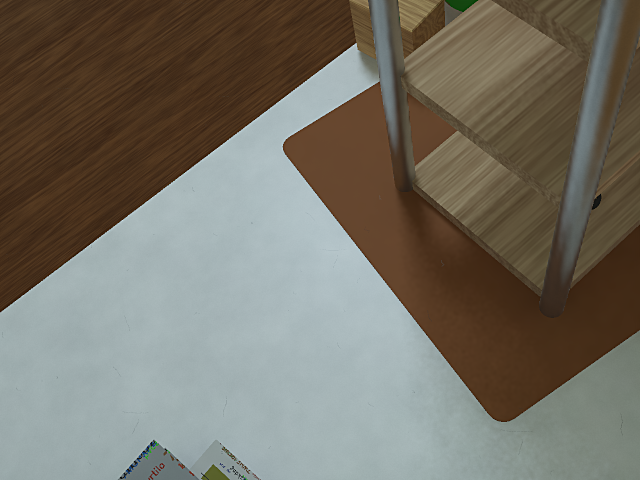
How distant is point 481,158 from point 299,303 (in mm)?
219

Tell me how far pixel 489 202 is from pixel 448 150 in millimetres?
69

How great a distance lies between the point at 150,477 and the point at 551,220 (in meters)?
0.401

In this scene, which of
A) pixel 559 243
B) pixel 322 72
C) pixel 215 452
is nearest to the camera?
pixel 559 243

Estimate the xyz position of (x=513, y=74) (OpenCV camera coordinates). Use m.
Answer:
(0.146, -0.124, 0.583)

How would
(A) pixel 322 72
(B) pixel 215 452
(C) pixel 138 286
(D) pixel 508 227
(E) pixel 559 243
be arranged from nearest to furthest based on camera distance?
(E) pixel 559 243, (B) pixel 215 452, (D) pixel 508 227, (C) pixel 138 286, (A) pixel 322 72

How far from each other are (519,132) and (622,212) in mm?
180

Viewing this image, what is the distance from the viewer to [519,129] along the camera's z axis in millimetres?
559

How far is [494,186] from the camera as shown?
2.339 ft

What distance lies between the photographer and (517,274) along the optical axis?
2.220 feet

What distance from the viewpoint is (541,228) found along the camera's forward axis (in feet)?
2.246

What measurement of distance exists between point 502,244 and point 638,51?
7.69 inches

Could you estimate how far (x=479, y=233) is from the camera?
0.692m

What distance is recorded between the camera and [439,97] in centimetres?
58.4

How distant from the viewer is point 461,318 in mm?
672

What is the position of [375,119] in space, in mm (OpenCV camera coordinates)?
(57, -123, 789)

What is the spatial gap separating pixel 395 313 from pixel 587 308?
16.3 cm

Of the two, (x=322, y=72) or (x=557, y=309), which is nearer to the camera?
(x=557, y=309)

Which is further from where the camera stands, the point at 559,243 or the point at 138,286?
the point at 138,286

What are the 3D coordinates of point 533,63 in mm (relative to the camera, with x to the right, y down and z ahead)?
(161, -133, 585)

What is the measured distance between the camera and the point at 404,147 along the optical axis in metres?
0.679

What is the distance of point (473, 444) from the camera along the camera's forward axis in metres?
0.621

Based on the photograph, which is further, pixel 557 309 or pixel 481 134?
pixel 557 309
